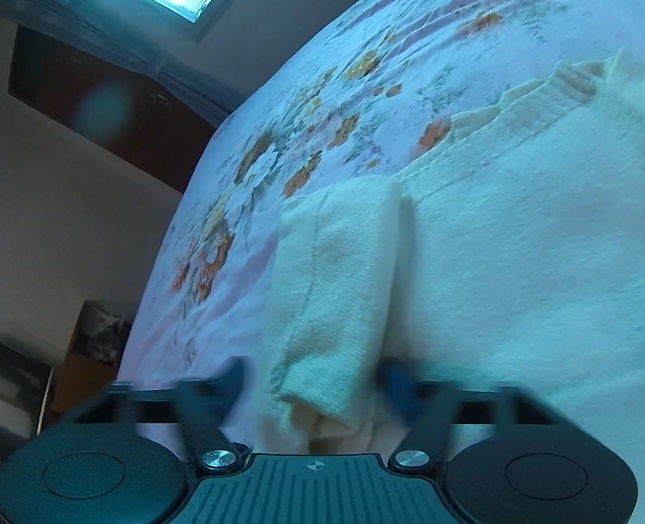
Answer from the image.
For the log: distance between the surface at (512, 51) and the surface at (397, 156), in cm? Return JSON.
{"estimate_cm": 14.0}
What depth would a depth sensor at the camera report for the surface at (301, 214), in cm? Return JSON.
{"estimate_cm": 23.1}
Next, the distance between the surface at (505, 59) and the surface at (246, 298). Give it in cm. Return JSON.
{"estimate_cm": 32.4}
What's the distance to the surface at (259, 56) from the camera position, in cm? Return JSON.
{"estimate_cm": 153.6}
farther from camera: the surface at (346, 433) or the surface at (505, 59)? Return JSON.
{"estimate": "surface at (505, 59)"}
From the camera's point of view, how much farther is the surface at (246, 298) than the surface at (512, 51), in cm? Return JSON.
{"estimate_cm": 13.1}
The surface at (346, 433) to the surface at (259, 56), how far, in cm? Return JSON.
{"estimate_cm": 188.9}
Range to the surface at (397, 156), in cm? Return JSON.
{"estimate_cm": 24.7}
